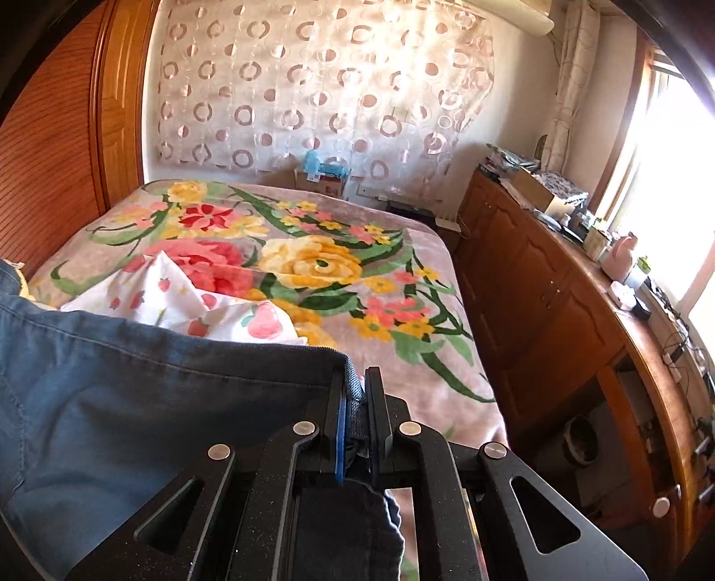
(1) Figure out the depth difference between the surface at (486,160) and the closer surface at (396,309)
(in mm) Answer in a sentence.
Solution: The surface at (486,160) is farther by 796 millimeters.
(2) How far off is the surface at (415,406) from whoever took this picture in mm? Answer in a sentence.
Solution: It's about 493 millimeters away.
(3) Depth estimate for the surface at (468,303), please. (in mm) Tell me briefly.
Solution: Maybe 1571 millimeters.
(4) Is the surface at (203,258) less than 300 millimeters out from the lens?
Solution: No.
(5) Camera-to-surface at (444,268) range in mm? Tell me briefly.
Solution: Roughly 941 millimeters.
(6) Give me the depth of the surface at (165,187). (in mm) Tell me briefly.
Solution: Maybe 996 millimeters.
